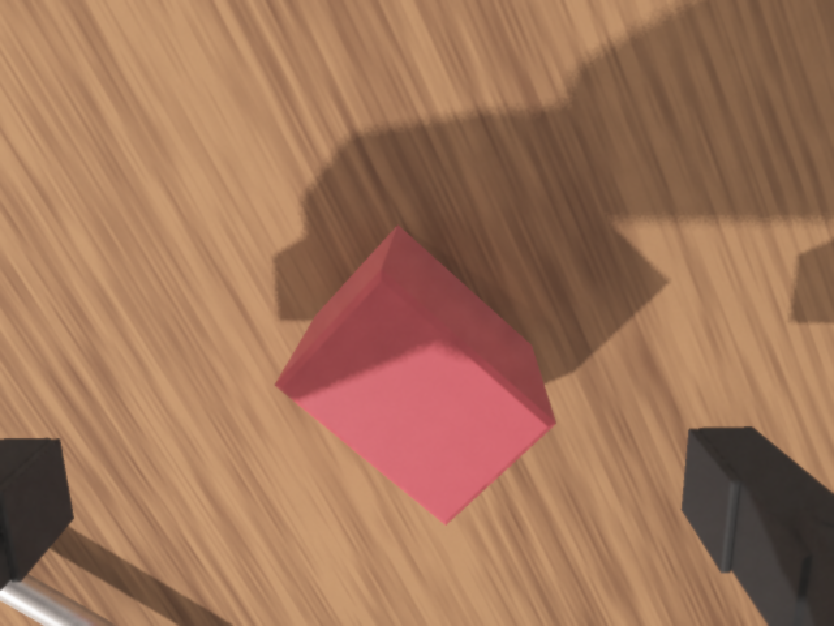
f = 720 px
**The surface at x=610, y=171 — depth?**
0.162 m

**What is the two-direction offset between the gripper axis and the block?**
0.008 m right / 0.015 m up

**right of the claw: the surface at x=464, y=431? Yes or no?**
yes

**How far must I push the gripper forward so the fingertips line up with the block?**
0.008 m

**From the wrist camera view, how far is the surface at x=816, y=134 from the fingertips?**
0.120 m

**Give the two-axis move, ignoring depth, that centers the gripper on the surface at x=610, y=171.**
0.050 m right / 0.048 m up

